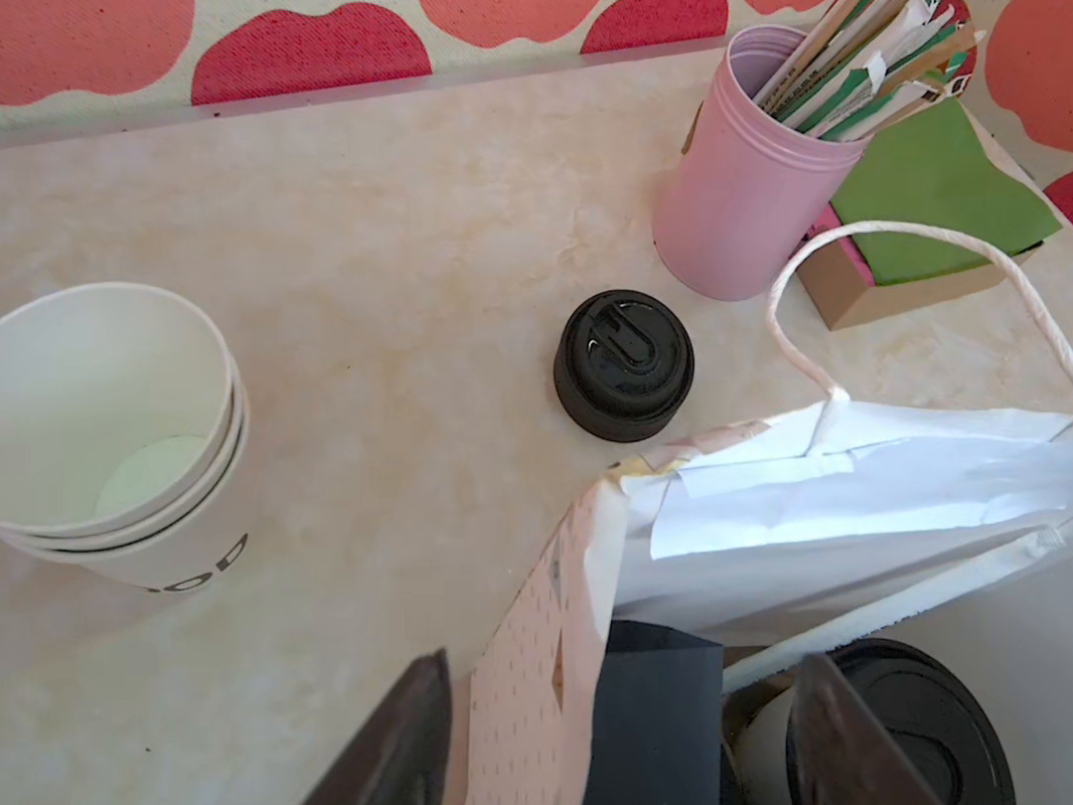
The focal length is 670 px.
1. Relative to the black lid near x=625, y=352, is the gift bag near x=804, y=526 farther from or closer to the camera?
closer
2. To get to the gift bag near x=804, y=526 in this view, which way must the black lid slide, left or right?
right
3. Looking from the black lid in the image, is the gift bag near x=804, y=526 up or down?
down
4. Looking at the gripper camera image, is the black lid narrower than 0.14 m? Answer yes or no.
yes
